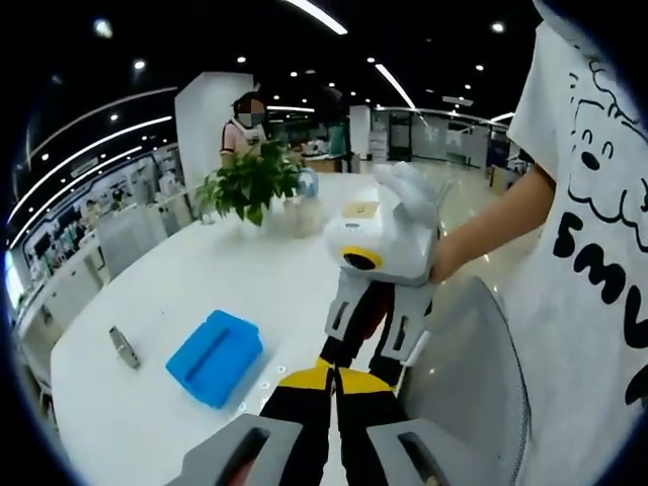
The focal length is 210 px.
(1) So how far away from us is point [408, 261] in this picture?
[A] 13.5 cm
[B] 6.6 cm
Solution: [A]
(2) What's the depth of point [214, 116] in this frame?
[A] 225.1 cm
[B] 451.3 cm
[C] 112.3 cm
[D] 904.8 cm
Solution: [A]
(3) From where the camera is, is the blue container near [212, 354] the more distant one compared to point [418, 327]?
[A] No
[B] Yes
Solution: [B]
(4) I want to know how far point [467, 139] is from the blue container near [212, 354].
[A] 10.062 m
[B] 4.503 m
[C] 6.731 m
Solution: [C]
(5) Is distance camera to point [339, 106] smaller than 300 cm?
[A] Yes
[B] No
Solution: [A]
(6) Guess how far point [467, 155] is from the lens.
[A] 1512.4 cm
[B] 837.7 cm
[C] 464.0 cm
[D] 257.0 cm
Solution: [C]
